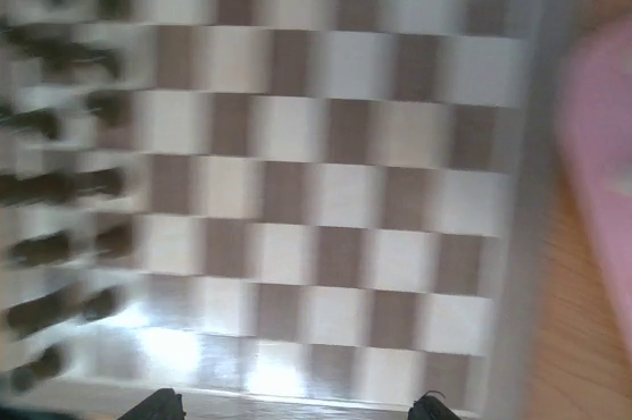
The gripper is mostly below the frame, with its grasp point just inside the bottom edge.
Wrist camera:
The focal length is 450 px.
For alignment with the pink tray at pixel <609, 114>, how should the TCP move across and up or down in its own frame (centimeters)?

Go 15.5 centimeters to the right and 4.3 centimeters up.

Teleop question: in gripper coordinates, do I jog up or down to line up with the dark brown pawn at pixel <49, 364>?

It's down in the gripper's frame.

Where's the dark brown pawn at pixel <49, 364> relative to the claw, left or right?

The answer is left.

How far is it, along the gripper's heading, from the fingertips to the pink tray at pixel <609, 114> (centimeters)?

Looks like 16.5 centimeters.

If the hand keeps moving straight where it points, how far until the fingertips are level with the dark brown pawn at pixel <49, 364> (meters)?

I'd say 0.111 meters.

